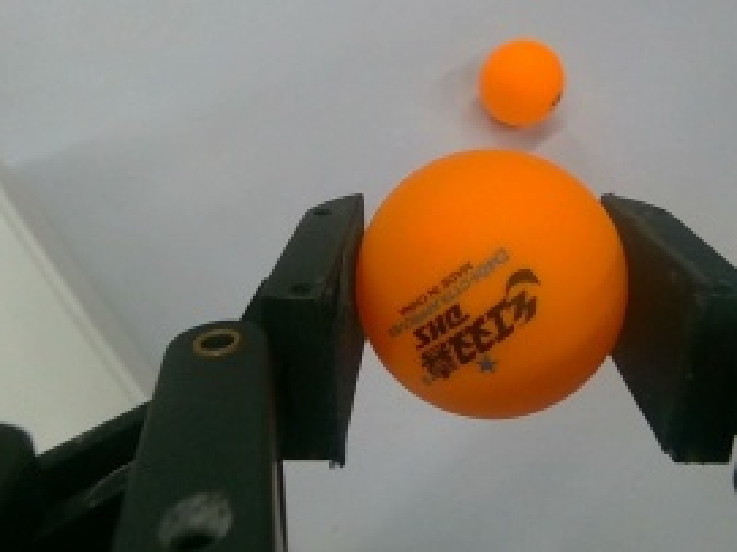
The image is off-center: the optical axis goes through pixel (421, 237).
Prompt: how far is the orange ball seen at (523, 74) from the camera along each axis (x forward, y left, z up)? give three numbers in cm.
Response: (26.6, -4.6, 7.3)

